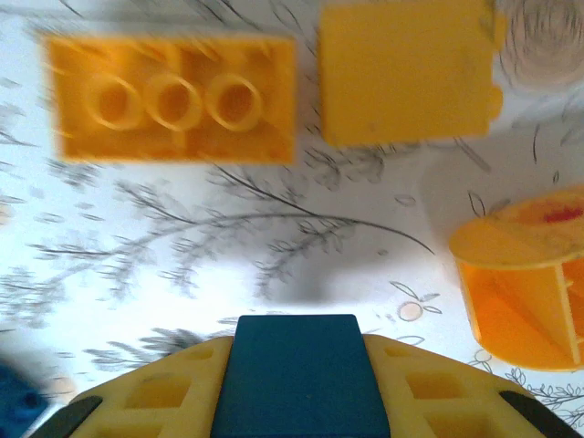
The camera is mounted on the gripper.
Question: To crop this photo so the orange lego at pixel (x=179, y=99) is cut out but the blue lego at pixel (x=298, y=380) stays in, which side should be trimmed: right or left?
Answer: Left.

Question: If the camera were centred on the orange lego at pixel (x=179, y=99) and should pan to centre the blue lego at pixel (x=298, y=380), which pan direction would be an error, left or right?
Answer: Left.

